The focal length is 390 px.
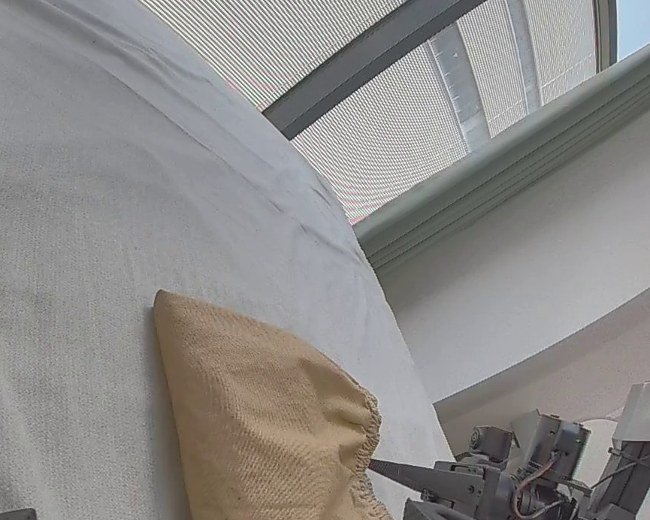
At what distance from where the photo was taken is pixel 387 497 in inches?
17.79

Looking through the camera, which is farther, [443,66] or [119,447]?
[443,66]

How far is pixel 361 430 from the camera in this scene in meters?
0.32

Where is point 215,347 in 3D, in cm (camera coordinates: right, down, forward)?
(-7.1, 5.7, 24.5)

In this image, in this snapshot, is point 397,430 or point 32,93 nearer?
point 32,93

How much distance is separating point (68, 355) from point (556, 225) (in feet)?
7.52

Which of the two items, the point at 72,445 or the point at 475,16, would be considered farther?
the point at 475,16

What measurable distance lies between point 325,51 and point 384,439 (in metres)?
1.35

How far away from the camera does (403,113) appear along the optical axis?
5.408ft

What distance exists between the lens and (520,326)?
1.94 metres

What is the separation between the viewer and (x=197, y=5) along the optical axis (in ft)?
3.57

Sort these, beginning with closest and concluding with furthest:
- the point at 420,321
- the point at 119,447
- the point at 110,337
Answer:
the point at 119,447
the point at 110,337
the point at 420,321

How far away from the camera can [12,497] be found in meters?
0.11

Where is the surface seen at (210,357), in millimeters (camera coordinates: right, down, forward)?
(-72, 62, 237)

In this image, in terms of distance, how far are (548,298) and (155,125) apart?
201.3 cm

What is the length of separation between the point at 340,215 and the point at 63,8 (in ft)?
3.70

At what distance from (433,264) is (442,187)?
47.2cm

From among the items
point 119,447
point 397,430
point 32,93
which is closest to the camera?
point 119,447

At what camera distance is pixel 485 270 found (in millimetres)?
2094

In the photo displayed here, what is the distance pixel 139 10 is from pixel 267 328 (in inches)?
35.39

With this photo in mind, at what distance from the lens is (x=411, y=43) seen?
137.0cm

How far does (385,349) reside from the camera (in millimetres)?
917

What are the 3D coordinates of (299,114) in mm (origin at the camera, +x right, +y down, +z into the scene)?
(-78, -543, 1447)
